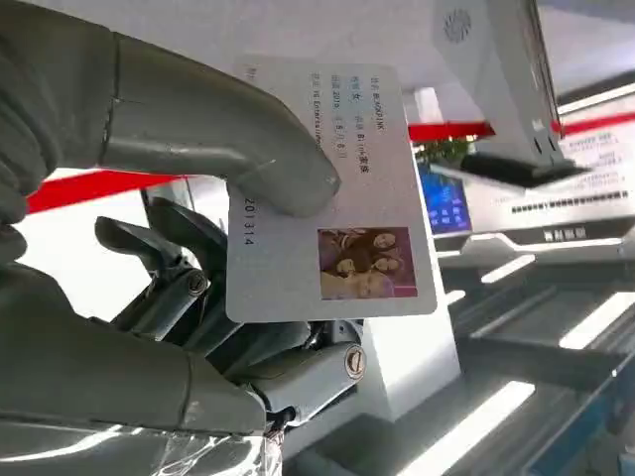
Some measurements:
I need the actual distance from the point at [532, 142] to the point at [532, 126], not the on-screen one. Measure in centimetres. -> 5 cm
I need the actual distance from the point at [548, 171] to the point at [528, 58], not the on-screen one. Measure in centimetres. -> 33 cm
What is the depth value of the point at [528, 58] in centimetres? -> 121 cm
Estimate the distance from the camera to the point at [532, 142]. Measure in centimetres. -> 122 cm
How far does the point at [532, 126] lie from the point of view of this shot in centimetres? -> 122 cm
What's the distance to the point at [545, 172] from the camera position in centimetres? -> 121 cm
